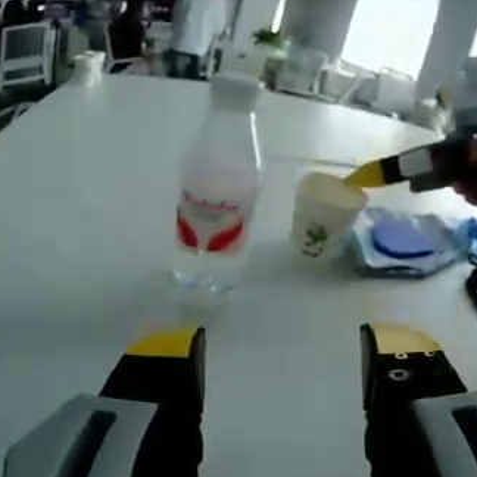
**Question:** Is this statement true or false: the bottle at [220, 183] is not to the right of the paper cup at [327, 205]? Format: JSON
**Answer:** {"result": "true"}

**Question:** To crop this photo so the paper cup stays in but the bottle at [220, 183] is cut off, which side should I trim from, right or left? Format: JSON
**Answer:** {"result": "left"}

**Question:** A robot reported the bottle at [220, 183] as the less distant object compared with the paper cup. Was that report accurate? Format: JSON
**Answer:** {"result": "yes"}

